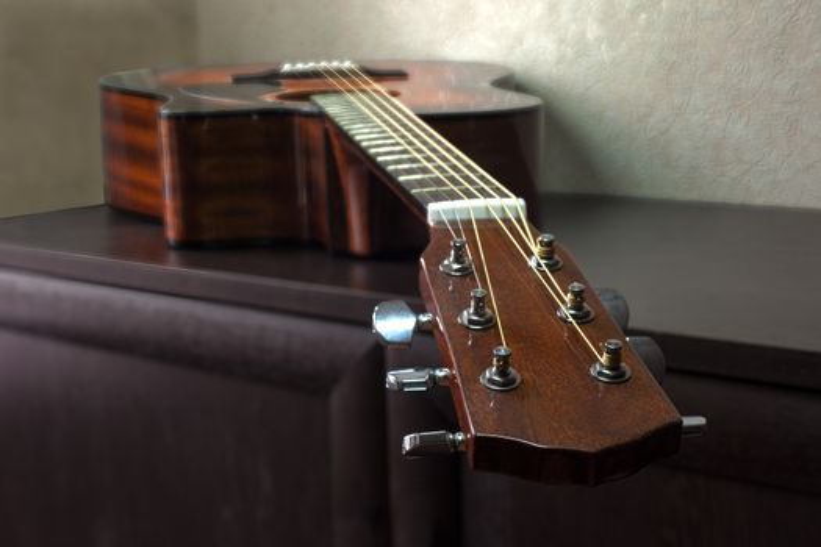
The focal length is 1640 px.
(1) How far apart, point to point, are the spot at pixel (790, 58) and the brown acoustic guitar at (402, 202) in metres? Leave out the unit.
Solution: 0.56
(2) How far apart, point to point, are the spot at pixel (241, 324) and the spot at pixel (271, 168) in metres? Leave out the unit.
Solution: 0.18
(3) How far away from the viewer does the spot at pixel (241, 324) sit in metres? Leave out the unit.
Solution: 1.46
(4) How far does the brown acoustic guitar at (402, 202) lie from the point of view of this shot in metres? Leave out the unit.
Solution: 1.46
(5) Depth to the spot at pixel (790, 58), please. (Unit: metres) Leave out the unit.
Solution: 1.79
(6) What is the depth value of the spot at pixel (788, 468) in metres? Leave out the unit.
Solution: 1.21
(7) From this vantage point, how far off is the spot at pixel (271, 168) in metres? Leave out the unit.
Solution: 1.55
